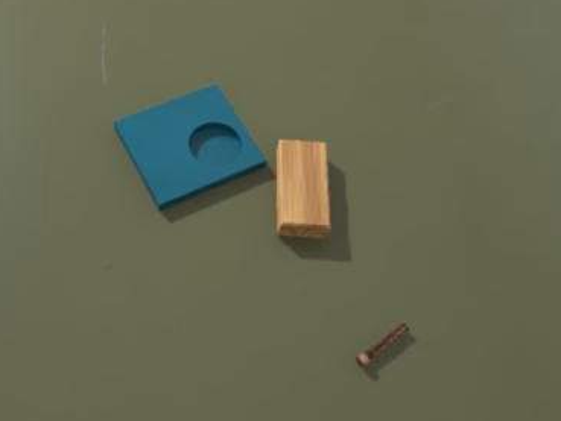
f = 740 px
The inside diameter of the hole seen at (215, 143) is 3 cm.
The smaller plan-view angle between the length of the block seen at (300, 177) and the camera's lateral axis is 90 deg.
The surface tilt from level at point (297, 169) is 0 deg.
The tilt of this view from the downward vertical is 30 deg.
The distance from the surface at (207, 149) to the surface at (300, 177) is 6 cm.
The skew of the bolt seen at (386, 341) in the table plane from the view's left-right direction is 39 deg.
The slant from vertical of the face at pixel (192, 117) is 89 deg.
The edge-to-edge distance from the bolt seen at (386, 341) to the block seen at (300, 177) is 7 cm.
